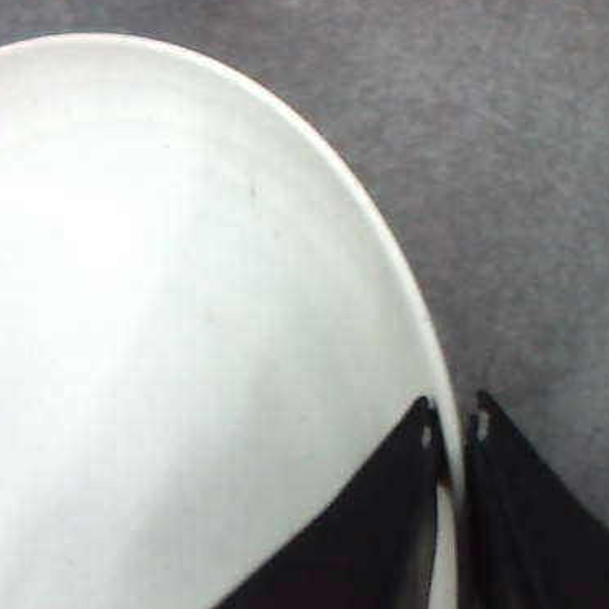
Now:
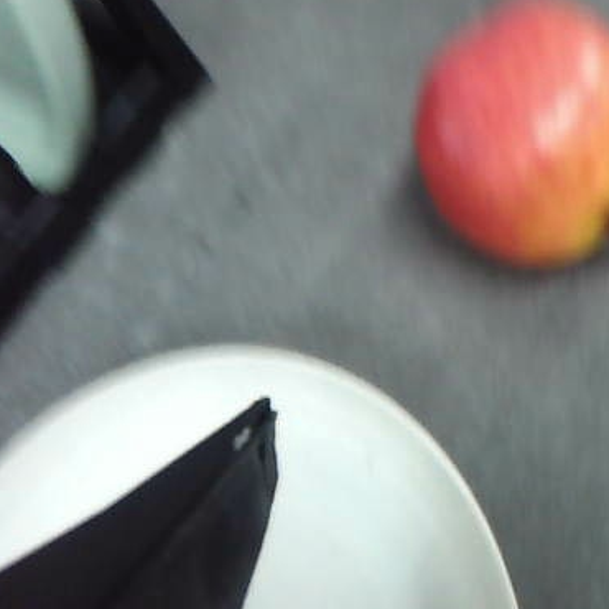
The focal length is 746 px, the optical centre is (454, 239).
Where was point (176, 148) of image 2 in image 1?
out of view
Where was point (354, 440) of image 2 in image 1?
[225, 149]
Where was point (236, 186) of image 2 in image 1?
out of view
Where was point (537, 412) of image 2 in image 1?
[505, 63]
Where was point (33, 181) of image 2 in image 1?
out of view
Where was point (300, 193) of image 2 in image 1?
out of view
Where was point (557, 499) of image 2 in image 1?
[547, 188]
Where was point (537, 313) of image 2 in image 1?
out of view
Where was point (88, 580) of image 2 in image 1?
on the gripper
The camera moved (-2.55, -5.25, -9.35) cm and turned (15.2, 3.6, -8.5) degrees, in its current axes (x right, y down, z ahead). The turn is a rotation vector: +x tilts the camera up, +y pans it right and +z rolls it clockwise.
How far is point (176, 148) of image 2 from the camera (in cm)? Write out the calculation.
Same point in image 1: out of view, so can't triangulate
Estimated depth ~ 33.3 cm
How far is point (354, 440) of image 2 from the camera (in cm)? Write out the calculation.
Same point in image 1: (225, 149)
Lens distortion: small
Corrected for the turn = (225, 149) rotated by (-15.2, -3.6, 8.5) degrees = (175, 310)
Shift in x = 175 - 354 = -179 px
Pixels from centre = 175 - 454 = -279 px
Depth = (focal length * move right - pixels from centre * move ahead) / shift = (746 * (-2.55) - (-279) * (-9.35)) / (-179) = (-1902.3 - 2608.65) / (-179) = -4510.95 / (-179) = 25.2 cm
